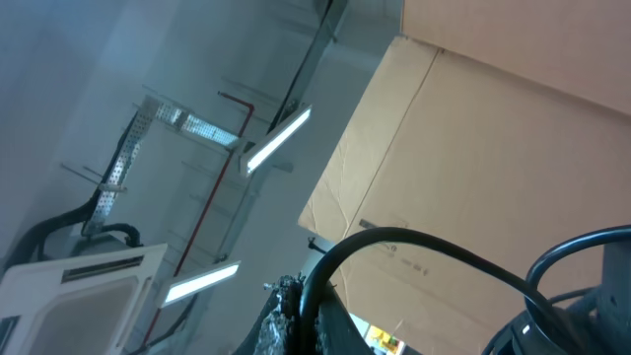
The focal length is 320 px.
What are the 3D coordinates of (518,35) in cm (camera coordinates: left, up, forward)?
(-44.7, 30.5, 69.1)

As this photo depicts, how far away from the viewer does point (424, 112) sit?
0.998 m

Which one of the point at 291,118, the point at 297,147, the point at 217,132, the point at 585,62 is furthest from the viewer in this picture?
the point at 297,147

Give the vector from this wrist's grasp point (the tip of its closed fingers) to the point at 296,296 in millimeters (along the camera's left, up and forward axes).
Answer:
(4, 6, -17)

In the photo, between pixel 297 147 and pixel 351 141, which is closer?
pixel 351 141

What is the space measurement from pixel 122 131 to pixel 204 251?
2126mm

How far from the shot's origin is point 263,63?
11.972 feet

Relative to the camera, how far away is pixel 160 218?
3.511 m

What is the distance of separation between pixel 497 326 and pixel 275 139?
288.1 cm

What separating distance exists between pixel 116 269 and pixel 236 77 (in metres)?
2.135

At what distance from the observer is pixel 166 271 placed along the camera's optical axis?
3812 mm

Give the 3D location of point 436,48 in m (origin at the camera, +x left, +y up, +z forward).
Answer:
(-0.392, 0.405, 1.014)

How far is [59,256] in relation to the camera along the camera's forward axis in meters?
2.157

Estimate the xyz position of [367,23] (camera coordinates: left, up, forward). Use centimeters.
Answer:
(-65.1, 183.2, 382.5)

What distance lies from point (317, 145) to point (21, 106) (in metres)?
2.718

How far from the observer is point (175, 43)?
250.7 cm

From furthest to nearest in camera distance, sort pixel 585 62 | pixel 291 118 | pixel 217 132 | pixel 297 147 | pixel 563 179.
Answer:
1. pixel 297 147
2. pixel 291 118
3. pixel 217 132
4. pixel 563 179
5. pixel 585 62

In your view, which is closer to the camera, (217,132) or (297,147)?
(217,132)

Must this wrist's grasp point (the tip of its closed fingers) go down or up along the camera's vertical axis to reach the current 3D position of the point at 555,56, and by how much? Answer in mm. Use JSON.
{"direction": "up", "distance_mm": 295}

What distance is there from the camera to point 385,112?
3.390 ft

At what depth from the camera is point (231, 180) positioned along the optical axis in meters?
3.897

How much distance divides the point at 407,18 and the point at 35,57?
1.936 meters

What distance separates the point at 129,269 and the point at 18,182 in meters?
0.987

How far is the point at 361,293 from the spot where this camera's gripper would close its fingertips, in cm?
93.0

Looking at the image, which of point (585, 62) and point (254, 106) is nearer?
point (585, 62)

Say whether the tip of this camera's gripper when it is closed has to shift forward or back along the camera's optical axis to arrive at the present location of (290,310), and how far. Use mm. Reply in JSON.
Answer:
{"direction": "back", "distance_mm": 24}

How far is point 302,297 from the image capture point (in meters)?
0.077
